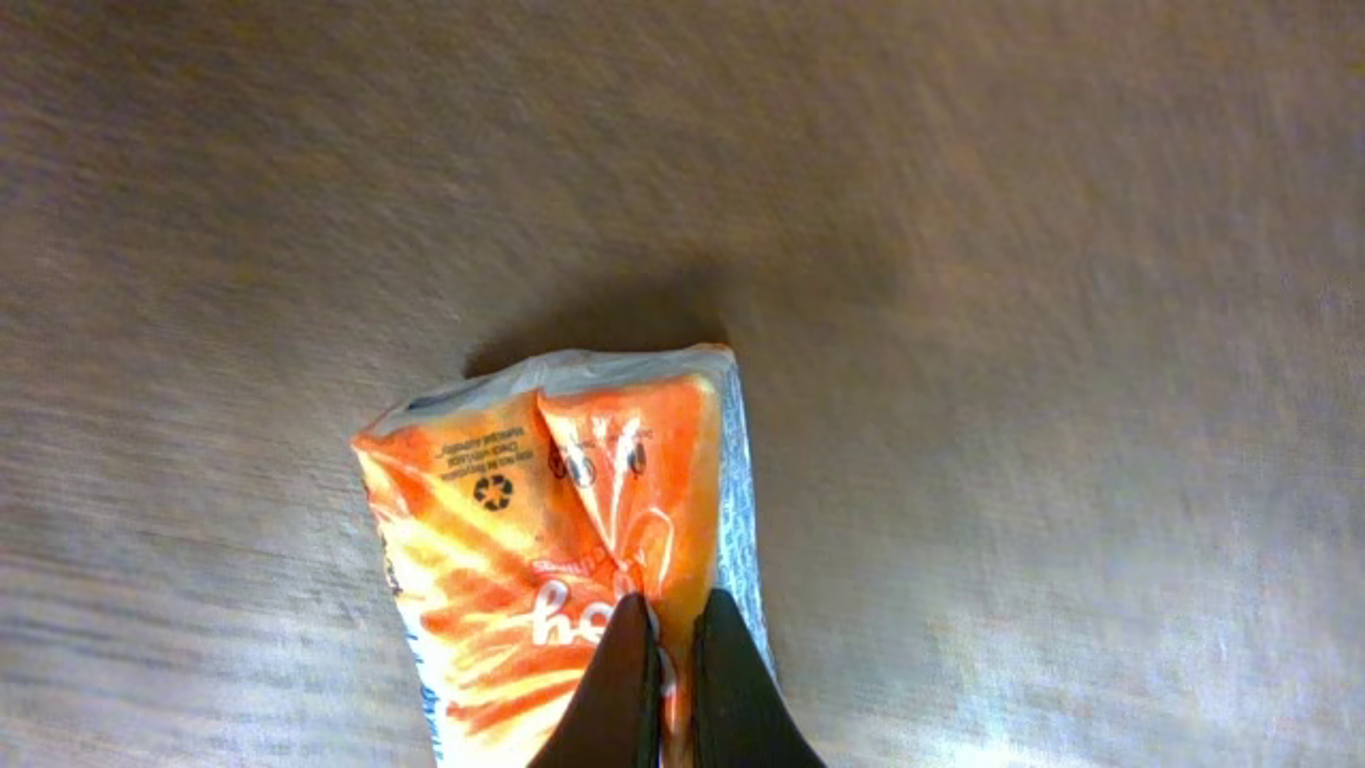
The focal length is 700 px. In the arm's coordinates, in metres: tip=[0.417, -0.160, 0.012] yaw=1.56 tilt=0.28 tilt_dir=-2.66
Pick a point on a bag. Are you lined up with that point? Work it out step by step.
Bag: pixel (561, 483)
Spot straight below the gripper: (695, 566)
Gap right in the image ~ -0.016 m
Gap up in the image ~ 0.021 m
Image right, in the arm's axes = (cos(yaw), sin(yaw)) = (cos(1.56), sin(1.56)) = (0.011, 1.000)
Image up, in the arm's axes = (-sin(yaw), cos(yaw)) = (-1.000, 0.011)
Move = gap right * image right + gap up * image up = -0.016 * (0.011, 1.000) + 0.021 * (-1.000, 0.011) = (-0.021, -0.016) m
Goal = tip + move = (0.417, -0.160) + (-0.021, -0.016) = (0.396, -0.176) m
Distance to move = sqrt((-0.021)**2 + (-0.016)**2) = 0.026 m
Lined up (within 0.02 m)? 0.026 >= 0.02, so no
